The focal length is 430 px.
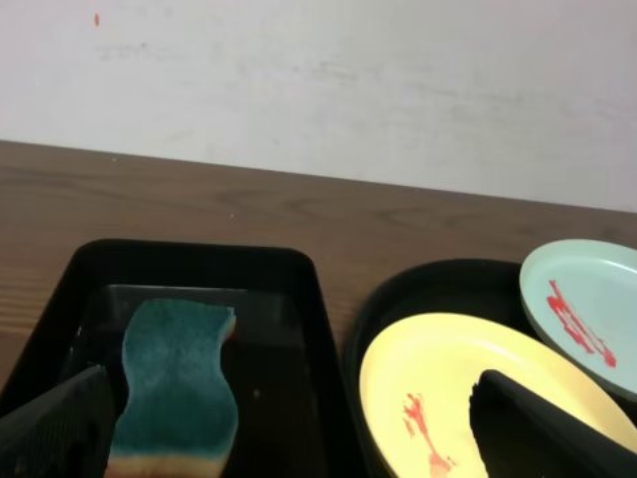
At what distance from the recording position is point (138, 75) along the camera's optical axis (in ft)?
1.66

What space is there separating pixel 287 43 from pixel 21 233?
13.92 inches

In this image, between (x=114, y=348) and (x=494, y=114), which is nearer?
(x=114, y=348)

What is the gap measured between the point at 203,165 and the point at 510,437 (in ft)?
1.80

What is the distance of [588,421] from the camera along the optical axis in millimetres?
306

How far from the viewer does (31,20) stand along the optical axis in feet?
1.50

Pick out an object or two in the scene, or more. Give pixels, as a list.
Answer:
- yellow plate [465, 385]

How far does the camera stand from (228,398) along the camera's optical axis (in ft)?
0.81

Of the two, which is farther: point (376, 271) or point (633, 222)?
point (633, 222)

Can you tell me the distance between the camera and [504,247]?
20.76 inches

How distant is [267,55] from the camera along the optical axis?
1.687ft

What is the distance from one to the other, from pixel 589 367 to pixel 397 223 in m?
0.25

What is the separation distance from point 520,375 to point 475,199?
352 millimetres

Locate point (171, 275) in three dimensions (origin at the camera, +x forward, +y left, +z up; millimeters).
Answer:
(350, 122, -30)

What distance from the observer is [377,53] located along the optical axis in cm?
53.0

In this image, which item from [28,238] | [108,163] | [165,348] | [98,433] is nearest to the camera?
[98,433]

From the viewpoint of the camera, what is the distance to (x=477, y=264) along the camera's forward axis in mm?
441

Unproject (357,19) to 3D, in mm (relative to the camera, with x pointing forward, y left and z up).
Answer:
(506, -45, 257)
